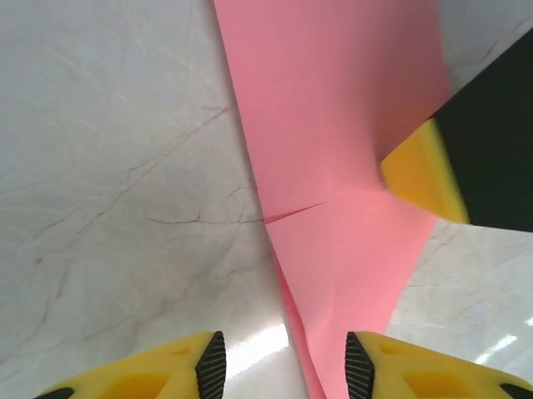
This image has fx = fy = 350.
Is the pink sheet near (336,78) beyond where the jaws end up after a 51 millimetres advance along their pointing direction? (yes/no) yes
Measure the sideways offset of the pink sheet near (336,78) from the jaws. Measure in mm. right 20 millimetres
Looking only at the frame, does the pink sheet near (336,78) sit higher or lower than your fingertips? higher
